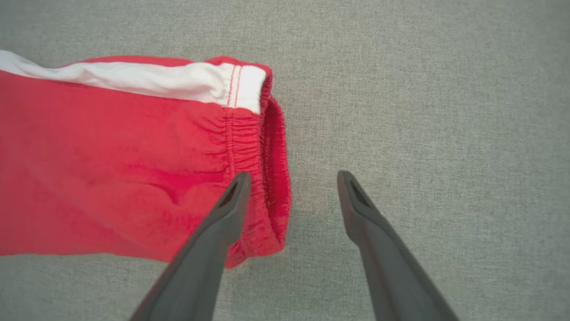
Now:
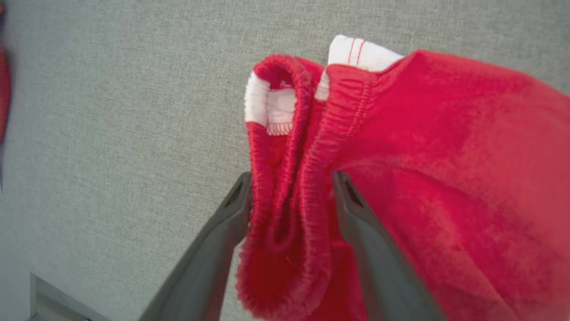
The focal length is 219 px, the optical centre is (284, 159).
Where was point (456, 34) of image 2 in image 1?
[267, 39]
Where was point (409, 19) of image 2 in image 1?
[237, 32]
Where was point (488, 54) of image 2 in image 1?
[289, 49]
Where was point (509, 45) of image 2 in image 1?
[302, 43]
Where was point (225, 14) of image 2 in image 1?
[110, 35]
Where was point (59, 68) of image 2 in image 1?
out of view
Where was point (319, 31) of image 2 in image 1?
[177, 43]
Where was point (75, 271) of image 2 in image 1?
out of view
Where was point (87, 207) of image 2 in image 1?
out of view
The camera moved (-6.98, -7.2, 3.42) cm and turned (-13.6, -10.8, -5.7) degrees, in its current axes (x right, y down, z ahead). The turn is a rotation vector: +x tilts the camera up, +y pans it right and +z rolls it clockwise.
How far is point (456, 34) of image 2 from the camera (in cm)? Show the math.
In image 1: (267, 39)
Lens distortion: too large to triangulate
Depth ≈ 12.4 cm
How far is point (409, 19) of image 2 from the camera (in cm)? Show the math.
In image 1: (237, 32)
Lens distortion: small
Without the rotation = (237, 32) rotated by (13.6, 10.8, 5.7) degrees = (292, -50)
Disparity in x = 292 - 409 = -117 px
Pixels from centre = 292 - 284 = 8 px
Depth = (focal length × move right - pixels from centre × move ahead) / disparity = (219 × (-6.98) - 8 × 3.42) / (-117) = (-1528.62 - 27.36) / (-117) = -1555.98 / (-117) = 13.3 cm
